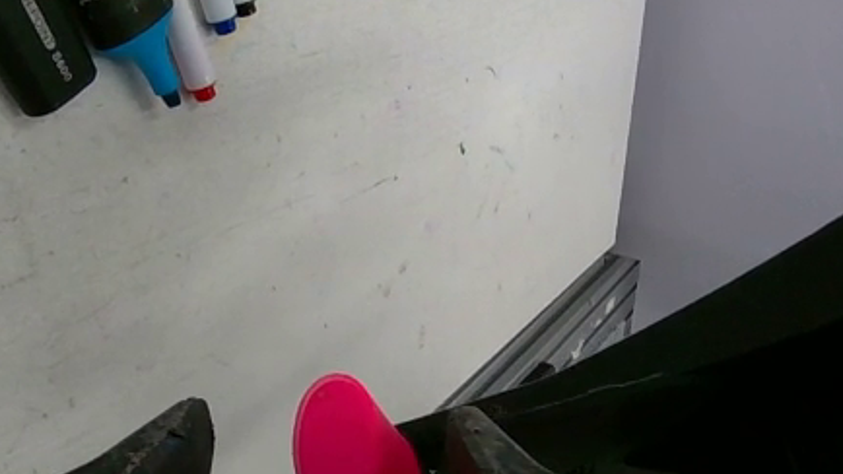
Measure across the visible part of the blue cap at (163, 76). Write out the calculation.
Actual span ≈ 2.3 cm
Endpoints: (139, 36), (179, 103)
Span in the image = √((179 - 139)² + (103 - 36)²) = 78 px
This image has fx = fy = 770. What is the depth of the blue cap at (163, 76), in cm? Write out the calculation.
Distance = focal length · actual span / span in the image = 770 · 2.3 / 78 = 22.7 cm
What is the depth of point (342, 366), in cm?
36.4
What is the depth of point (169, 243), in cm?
25.7
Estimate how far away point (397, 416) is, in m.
0.424
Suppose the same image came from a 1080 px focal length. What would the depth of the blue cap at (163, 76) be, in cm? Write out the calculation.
Distance = focal length · actual span / span in the image = 1080 · 2.3 / 78 = 31.8 cm
